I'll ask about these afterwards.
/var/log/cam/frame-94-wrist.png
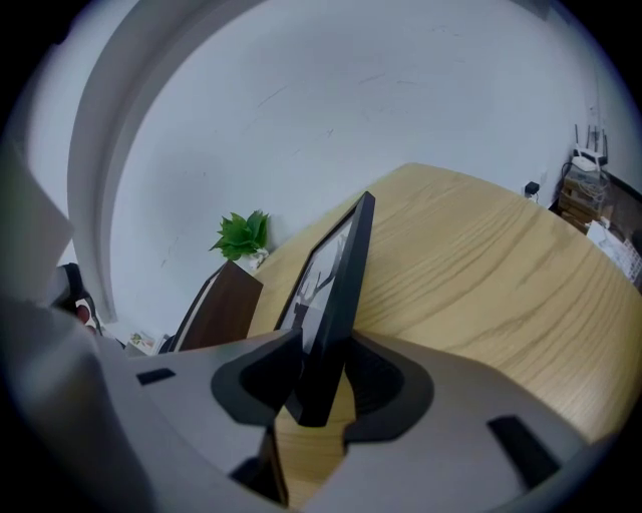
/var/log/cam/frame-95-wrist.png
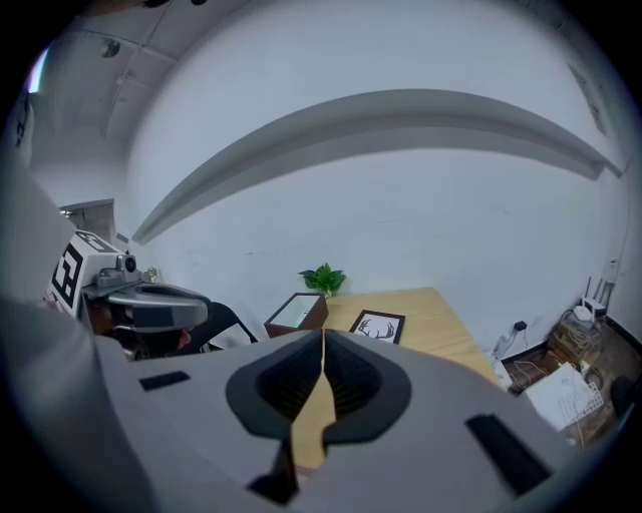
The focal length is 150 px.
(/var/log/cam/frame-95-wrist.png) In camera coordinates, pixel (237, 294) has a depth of 943 mm.
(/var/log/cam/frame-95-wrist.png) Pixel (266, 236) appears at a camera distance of 760 mm.
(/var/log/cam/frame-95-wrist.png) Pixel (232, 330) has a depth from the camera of 1101 mm.
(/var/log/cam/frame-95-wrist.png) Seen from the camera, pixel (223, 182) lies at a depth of 759 mm.
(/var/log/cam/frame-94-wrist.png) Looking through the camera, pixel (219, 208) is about 376 mm away.
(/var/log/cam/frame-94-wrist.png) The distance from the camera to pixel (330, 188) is 372 mm.
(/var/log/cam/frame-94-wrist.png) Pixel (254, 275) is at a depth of 412 mm.
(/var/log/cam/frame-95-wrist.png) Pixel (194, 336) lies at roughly 558 mm from the camera.
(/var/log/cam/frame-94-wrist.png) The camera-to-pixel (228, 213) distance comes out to 387 mm.
